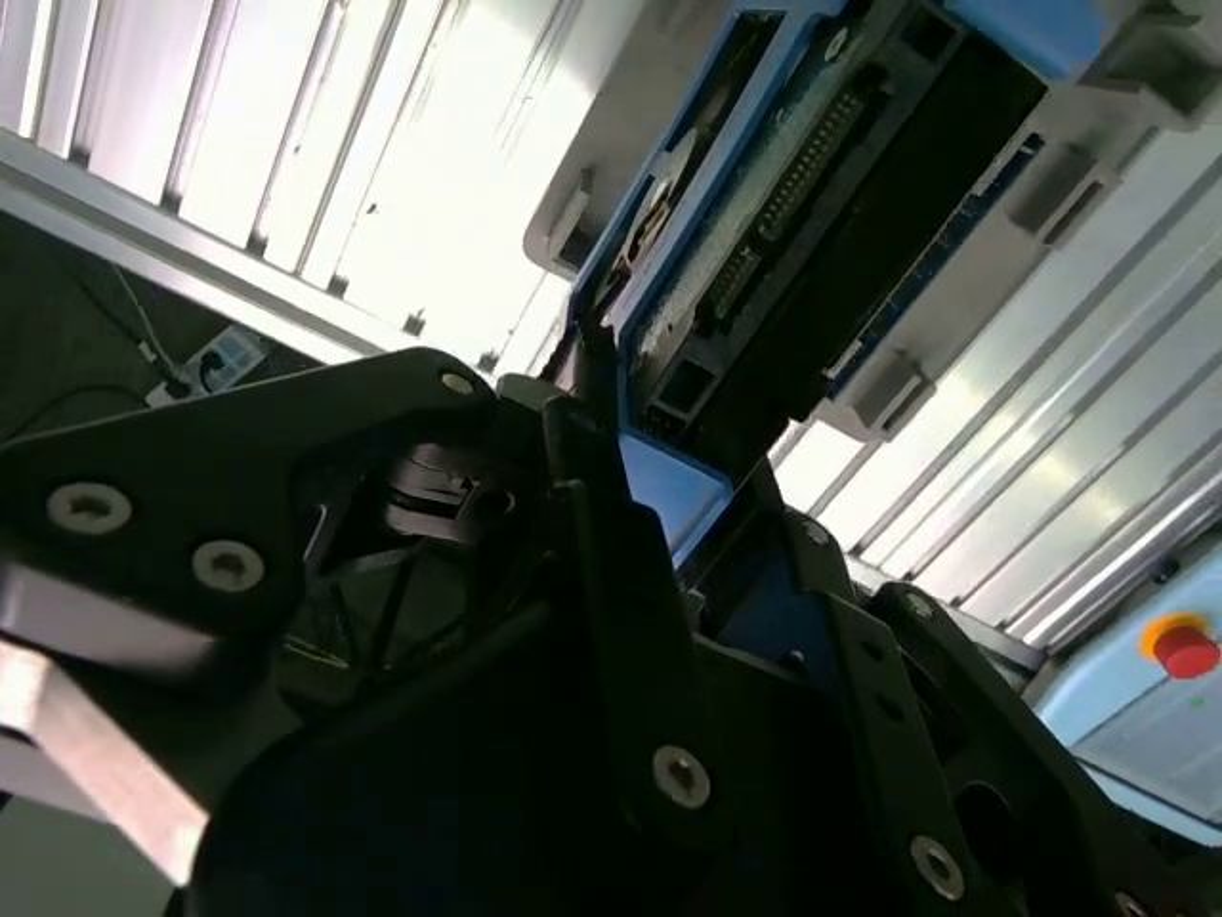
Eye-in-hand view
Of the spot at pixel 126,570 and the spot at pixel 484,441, the spot at pixel 484,441 is lower.
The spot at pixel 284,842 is 318 mm above the table.
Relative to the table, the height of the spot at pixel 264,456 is 283 mm.
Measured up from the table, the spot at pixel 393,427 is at 267 mm.
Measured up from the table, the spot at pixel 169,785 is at 314 mm.
